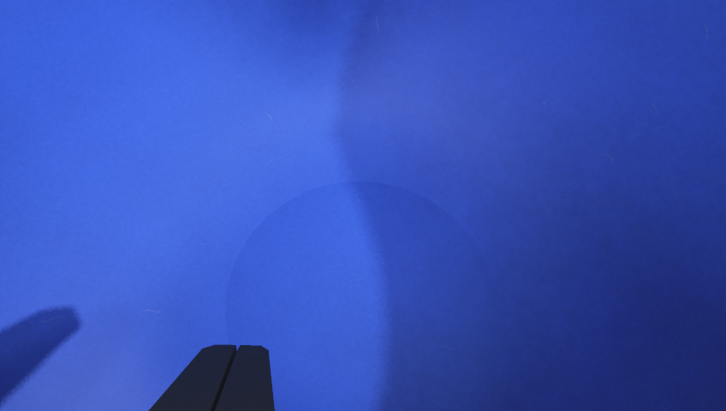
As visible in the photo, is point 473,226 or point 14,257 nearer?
point 14,257

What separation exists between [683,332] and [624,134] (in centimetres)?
4.3

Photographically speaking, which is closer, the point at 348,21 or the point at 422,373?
the point at 348,21

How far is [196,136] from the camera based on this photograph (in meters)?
0.11

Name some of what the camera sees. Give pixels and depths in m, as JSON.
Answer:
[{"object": "bowl", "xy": [365, 201], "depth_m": 0.121}]

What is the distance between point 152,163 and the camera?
111 millimetres

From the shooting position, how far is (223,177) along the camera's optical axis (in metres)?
0.12

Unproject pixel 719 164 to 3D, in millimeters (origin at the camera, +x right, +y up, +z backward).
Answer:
(63, 7, -86)

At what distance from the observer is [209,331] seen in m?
0.12

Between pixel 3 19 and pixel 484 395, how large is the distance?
0.13m

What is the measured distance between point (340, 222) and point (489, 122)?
1.69 inches

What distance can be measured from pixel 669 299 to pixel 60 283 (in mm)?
131

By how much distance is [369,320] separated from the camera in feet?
0.41

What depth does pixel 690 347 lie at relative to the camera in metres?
0.10

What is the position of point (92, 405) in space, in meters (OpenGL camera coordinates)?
(-0.063, -0.046, -0.113)

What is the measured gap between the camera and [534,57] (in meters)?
0.10

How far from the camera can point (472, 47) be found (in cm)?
9.9
